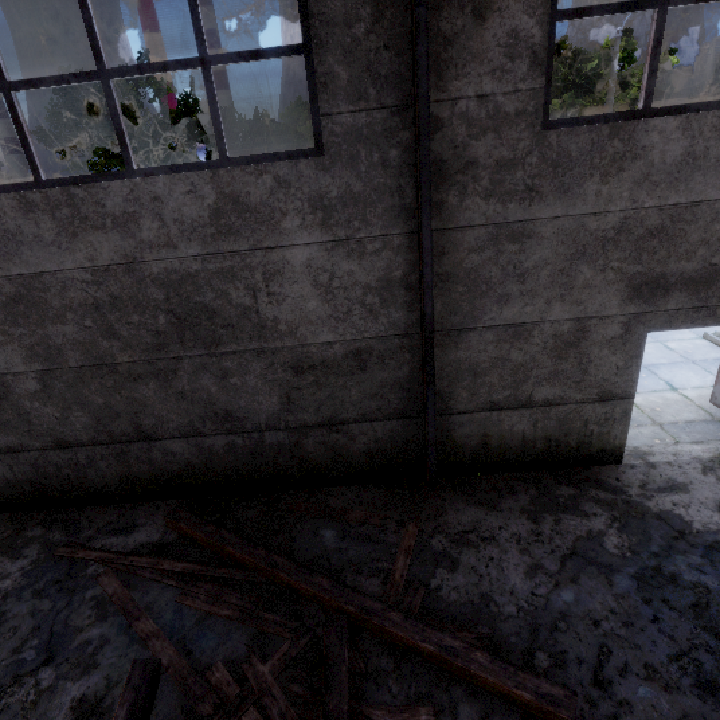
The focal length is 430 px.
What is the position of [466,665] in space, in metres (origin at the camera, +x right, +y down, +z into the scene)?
(1.01, 2.91, 4.36)

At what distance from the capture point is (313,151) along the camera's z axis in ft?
15.5

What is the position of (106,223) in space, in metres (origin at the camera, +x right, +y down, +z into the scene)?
(-3.05, -1.65, 4.92)

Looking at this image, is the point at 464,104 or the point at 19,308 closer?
the point at 464,104

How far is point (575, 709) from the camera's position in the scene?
4007mm

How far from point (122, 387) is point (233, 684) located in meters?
3.84

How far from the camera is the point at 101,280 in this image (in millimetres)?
5225

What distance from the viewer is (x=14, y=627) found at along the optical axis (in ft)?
17.0

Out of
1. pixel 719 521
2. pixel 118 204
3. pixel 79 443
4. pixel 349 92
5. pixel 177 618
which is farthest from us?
pixel 79 443

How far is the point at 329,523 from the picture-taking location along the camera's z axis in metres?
6.28

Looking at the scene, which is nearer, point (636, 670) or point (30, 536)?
point (636, 670)

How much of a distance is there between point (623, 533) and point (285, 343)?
500cm

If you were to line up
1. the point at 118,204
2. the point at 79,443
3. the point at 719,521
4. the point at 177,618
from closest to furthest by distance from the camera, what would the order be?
the point at 118,204 → the point at 177,618 → the point at 719,521 → the point at 79,443

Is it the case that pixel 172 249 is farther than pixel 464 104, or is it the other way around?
pixel 172 249

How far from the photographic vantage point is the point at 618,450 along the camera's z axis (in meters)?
6.78

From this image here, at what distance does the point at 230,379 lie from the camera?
5.95 metres

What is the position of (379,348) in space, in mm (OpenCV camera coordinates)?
(245, -176, 5833)

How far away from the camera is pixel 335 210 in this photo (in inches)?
196

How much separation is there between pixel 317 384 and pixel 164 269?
251 centimetres

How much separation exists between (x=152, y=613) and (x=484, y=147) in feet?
22.0

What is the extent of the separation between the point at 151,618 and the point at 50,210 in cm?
501

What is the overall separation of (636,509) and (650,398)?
327 cm

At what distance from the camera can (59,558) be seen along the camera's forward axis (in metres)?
6.05
